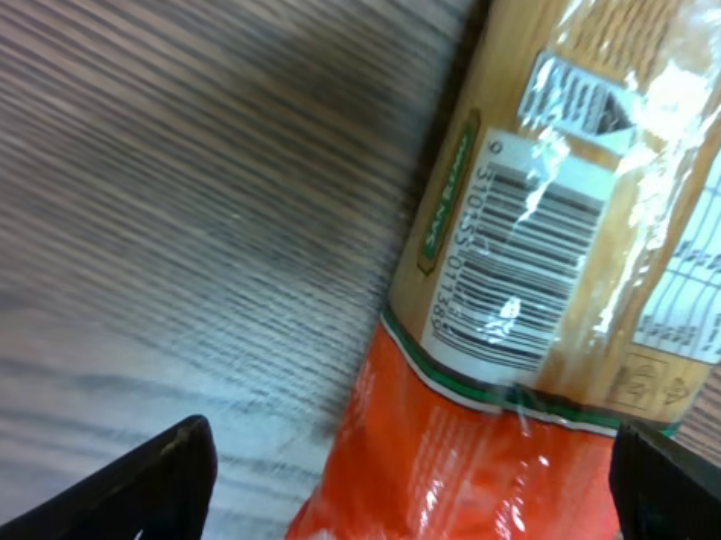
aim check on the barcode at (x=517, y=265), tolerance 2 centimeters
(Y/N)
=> N.
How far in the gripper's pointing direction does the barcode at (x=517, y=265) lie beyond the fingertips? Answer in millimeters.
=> 17 millimeters.
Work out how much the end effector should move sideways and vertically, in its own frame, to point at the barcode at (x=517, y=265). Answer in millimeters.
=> Right by 21 millimeters and up by 30 millimeters.
